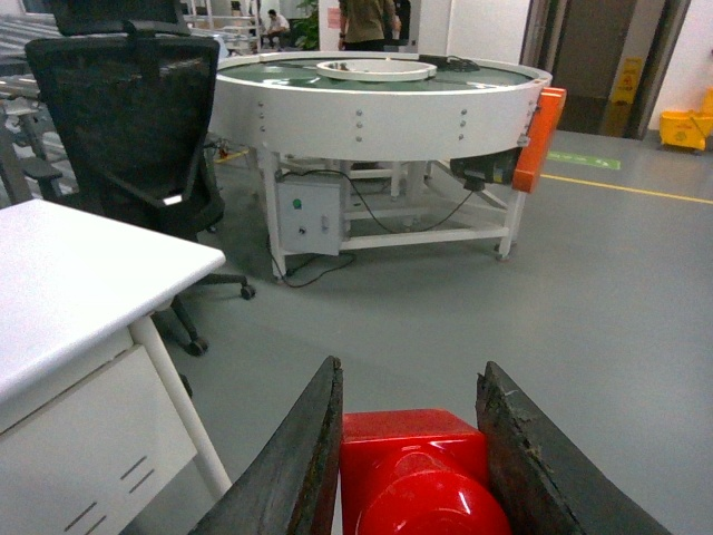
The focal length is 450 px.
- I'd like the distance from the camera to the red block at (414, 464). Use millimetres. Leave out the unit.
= 77
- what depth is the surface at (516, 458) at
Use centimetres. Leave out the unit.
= 7.2
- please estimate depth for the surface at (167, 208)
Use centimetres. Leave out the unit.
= 139.2
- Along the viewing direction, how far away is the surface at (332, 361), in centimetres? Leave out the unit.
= 9.6
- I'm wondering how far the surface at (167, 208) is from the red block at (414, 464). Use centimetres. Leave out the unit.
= 147.3
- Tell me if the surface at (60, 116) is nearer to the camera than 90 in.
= yes
